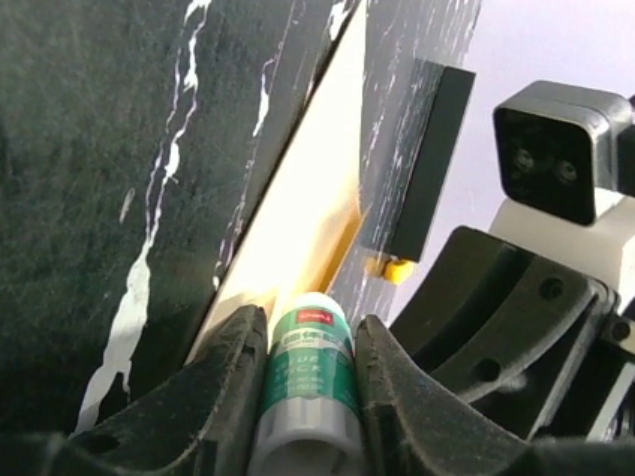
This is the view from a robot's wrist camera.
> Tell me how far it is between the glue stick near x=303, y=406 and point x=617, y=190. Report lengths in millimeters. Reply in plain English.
About 162 mm, straight-line.
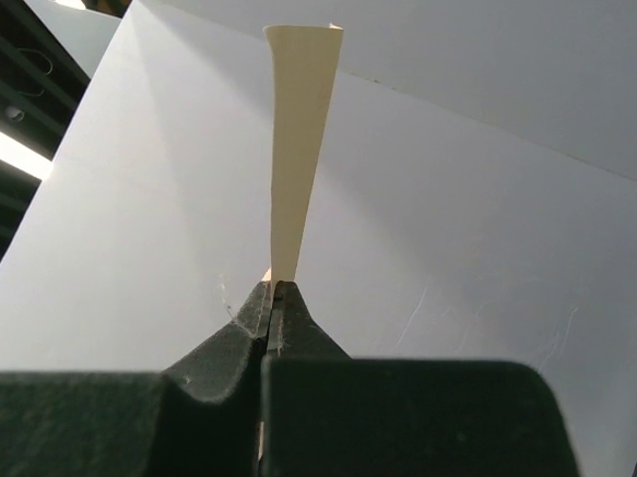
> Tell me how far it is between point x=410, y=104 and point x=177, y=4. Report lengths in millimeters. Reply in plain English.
About 412 mm, straight-line.
